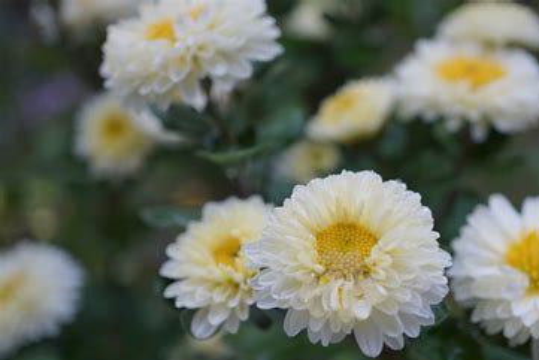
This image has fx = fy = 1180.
grip width for the white chrysanthemum flower @ (351, 262) = 43 millimetres
nearer to lens (the white chrysanthemum flower @ (351, 262) / the green leaf @ (238, 154)) = The white chrysanthemum flower
